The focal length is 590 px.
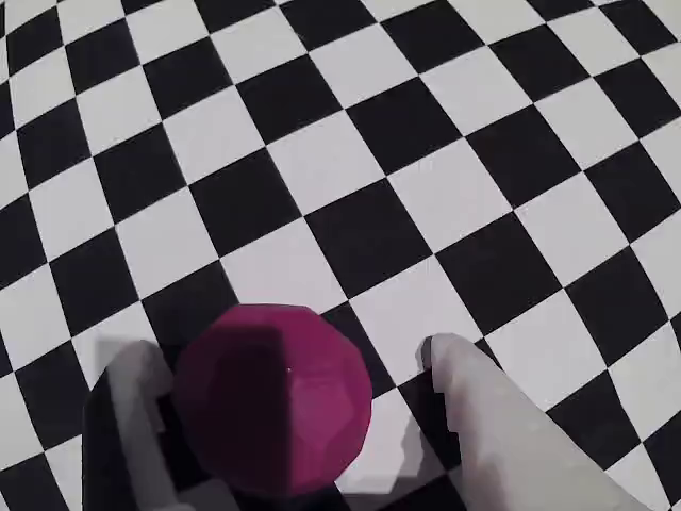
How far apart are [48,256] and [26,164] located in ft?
0.091

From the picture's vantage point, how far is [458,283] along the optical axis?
0.119 meters

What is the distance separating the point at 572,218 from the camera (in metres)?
0.123

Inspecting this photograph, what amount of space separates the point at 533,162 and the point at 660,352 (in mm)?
53

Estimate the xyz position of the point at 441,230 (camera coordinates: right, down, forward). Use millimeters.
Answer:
(12, -4, 122)

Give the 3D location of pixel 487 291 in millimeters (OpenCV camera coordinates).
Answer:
(22, 8, 118)

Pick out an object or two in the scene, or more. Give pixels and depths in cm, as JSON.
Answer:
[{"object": "ball", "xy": [271, 395], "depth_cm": 8.2}, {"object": "cloth", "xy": [351, 161], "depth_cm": 12.7}]

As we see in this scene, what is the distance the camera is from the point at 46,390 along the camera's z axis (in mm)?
108

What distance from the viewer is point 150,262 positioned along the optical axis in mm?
119

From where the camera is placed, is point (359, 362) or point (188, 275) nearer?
point (359, 362)

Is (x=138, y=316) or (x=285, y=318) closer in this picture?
(x=285, y=318)

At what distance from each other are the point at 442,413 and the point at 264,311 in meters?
0.042

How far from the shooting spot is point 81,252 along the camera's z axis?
118mm

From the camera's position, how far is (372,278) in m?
0.119

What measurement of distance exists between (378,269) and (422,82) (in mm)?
47

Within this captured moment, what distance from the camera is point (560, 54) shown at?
13.7 centimetres

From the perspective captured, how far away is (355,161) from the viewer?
127 mm
